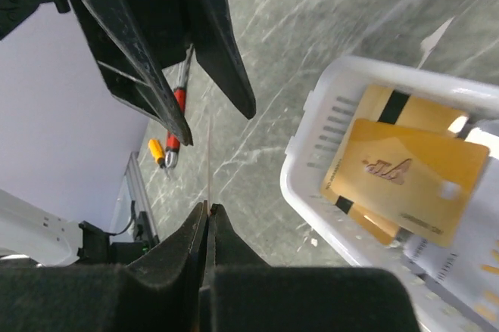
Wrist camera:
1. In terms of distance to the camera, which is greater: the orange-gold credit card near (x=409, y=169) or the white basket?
orange-gold credit card
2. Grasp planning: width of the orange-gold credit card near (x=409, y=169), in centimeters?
5.5
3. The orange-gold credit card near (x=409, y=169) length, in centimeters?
8.3
